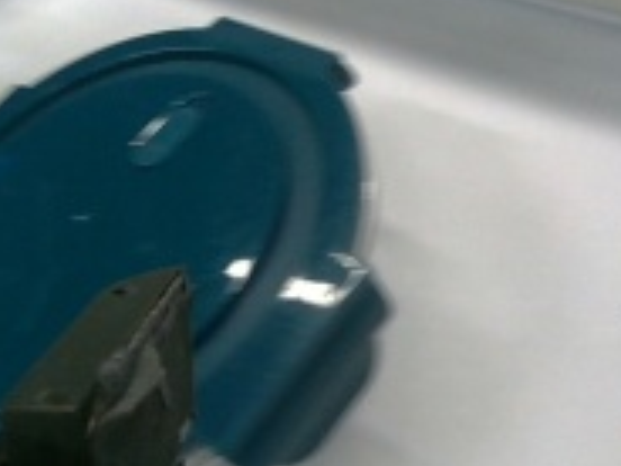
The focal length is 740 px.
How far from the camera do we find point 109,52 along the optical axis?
0.235m

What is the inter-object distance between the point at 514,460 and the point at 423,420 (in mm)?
28

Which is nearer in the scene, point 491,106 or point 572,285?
point 572,285

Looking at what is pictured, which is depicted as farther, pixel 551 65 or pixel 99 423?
pixel 551 65

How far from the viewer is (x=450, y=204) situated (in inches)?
9.81

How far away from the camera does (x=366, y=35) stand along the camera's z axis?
0.315m

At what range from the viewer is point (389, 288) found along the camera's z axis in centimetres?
23.8

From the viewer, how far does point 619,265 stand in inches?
8.47

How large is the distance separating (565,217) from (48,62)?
0.892 ft

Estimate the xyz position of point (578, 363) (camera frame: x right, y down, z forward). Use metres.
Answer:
(0.076, 0.037, 0.202)

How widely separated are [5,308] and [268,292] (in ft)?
0.245

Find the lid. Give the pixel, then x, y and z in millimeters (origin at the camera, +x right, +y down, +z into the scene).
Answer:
(99, 227), at (-54, -1, 195)

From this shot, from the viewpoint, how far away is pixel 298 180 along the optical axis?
0.178 metres

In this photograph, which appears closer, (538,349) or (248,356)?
(248,356)

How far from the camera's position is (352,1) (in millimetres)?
332

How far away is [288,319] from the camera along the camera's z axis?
0.512 ft

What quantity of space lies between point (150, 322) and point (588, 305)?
0.159 m

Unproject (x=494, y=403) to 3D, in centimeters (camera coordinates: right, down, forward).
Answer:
(5.2, 4.8, 20.3)
